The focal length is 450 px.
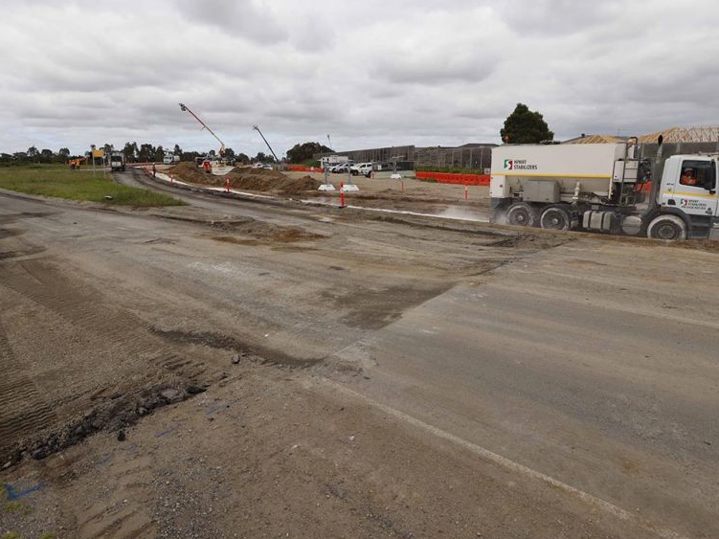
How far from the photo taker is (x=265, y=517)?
3.09m

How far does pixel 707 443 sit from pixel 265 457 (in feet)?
12.0

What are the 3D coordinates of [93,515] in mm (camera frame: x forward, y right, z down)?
(3153, -1839, 1696)

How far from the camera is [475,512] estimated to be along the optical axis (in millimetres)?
3060

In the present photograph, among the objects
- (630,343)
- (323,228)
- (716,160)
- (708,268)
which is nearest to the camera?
(630,343)

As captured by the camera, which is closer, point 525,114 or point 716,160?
point 716,160

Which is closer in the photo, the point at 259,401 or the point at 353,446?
the point at 353,446

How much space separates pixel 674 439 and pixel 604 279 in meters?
5.51

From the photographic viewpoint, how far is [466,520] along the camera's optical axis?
9.84 feet

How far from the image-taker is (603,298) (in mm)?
7490

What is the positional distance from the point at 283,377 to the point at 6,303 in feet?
20.2

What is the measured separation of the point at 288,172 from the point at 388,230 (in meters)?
47.4

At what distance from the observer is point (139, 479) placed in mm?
3505

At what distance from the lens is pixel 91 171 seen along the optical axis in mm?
58447

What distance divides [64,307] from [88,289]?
102 cm

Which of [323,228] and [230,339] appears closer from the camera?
[230,339]

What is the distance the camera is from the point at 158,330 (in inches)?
253

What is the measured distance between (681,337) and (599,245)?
23.5 ft

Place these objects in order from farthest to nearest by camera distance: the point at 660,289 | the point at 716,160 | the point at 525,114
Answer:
the point at 525,114 > the point at 716,160 > the point at 660,289

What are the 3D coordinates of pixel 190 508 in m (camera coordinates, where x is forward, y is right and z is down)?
(3.18, -1.18, 1.67)

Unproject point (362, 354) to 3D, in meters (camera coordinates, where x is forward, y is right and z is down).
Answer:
(5.51, 0.04, 1.04)

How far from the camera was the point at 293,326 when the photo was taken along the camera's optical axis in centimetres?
651

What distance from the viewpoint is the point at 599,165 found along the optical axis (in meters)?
13.9
